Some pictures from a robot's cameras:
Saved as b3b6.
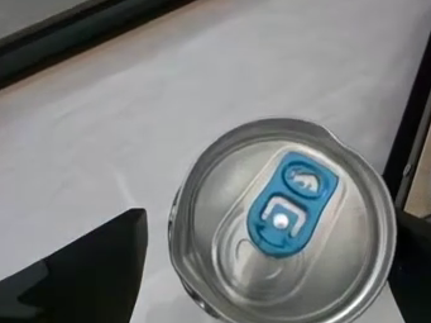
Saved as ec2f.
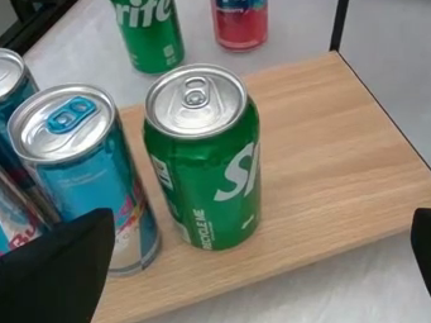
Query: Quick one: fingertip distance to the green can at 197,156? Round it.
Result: 4 inches.
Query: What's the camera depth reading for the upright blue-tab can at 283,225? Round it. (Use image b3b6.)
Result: 4 inches.
